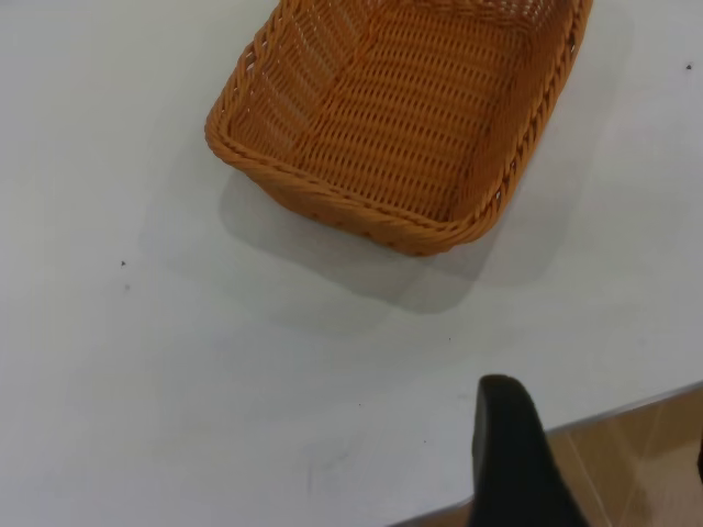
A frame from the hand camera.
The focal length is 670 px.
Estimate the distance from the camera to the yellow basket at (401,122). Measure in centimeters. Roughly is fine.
54
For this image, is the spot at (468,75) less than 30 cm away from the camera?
No.
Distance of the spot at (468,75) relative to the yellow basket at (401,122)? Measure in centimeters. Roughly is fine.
7
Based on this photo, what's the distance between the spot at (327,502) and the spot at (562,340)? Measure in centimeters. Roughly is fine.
19
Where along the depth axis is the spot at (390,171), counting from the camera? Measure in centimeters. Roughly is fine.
52
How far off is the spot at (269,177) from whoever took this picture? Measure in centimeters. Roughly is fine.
42
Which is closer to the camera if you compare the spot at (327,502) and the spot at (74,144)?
spot at (327,502)
